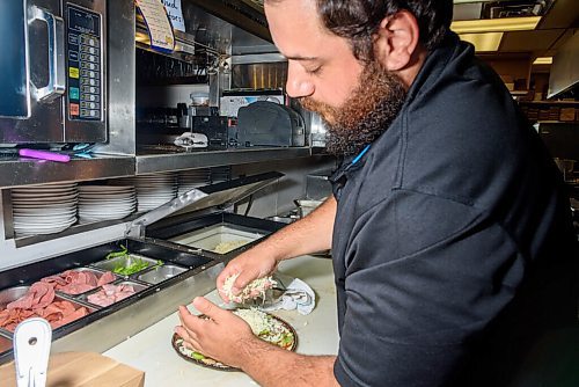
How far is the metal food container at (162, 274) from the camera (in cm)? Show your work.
Opposite edges: (137, 279), (187, 269)
Real size ≈ 18.9 cm
Size in the image = √((187 − 137)² + (279 − 269)²) = 51 px
Focal length ≈ 460 px
Depth = focal length × real size ÷ size in the image = 460 × 18.9 ÷ 51 = 170.5 cm
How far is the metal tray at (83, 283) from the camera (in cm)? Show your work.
Opposite edges: (41, 281), (116, 276)
Real size ≈ 25.9 cm
Size in the image = √((116 − 41)² + (281 − 276)²) = 75 px
Depth = focal length × real size ÷ size in the image = 460 × 25.9 ÷ 75 = 158.9 cm
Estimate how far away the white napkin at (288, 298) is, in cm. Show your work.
Opposite edges: (263, 301), (316, 301)
Real size ≈ 18.0 cm
Size in the image = 316 − 263 = 53 px
Depth = focal length × real size ÷ size in the image = 460 × 18.0 ÷ 53 = 156.2 cm
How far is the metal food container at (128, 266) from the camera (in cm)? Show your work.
Opposite edges: (92, 265), (158, 260)
Real size ≈ 24.8 cm
Size in the image = √((158 − 92)² + (265 − 260)²) = 66 px
Depth = focal length × real size ÷ size in the image = 460 × 24.8 ÷ 66 = 172.8 cm
